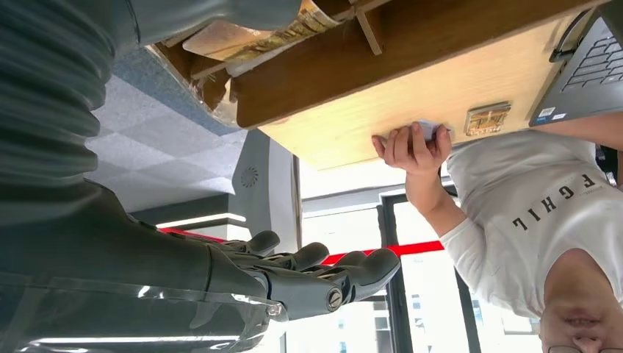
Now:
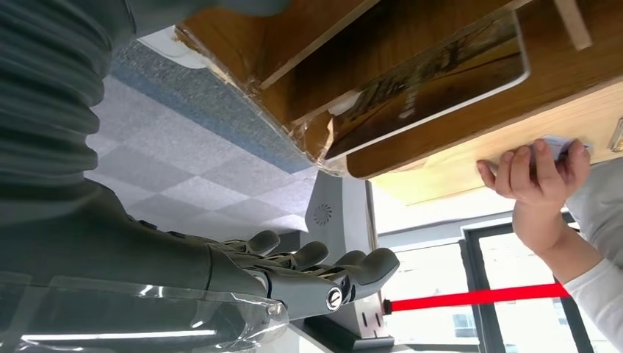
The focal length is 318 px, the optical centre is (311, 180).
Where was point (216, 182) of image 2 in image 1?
[138, 141]
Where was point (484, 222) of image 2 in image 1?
[399, 190]
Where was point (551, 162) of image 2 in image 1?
[422, 140]
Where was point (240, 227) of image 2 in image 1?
[164, 189]
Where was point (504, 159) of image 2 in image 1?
[391, 135]
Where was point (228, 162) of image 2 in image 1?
[151, 120]
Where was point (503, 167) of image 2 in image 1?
[390, 142]
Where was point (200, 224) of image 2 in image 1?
[120, 185]
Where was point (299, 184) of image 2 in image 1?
[228, 147]
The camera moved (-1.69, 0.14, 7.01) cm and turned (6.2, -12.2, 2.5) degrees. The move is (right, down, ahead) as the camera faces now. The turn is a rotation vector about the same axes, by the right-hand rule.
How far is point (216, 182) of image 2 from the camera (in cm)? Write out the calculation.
Same point in image 1: (138, 141)
Lens distortion: small
Without the rotation = (138, 141) rotated by (-6.2, 12.2, -2.5) degrees = (218, 183)
Shift in x = 218 − 216 = 2 px, too small to triangulate
Depth by eye ≈ 225.2 cm
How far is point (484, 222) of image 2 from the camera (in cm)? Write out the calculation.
Same point in image 1: (399, 190)
Lens distortion: small
Without the rotation = (399, 190) rotated by (-6.2, 12.2, -2.5) degrees = (480, 221)
Shift in x = 480 − 484 = -4 px, too small to triangulate
Depth by eye ≈ 300.3 cm
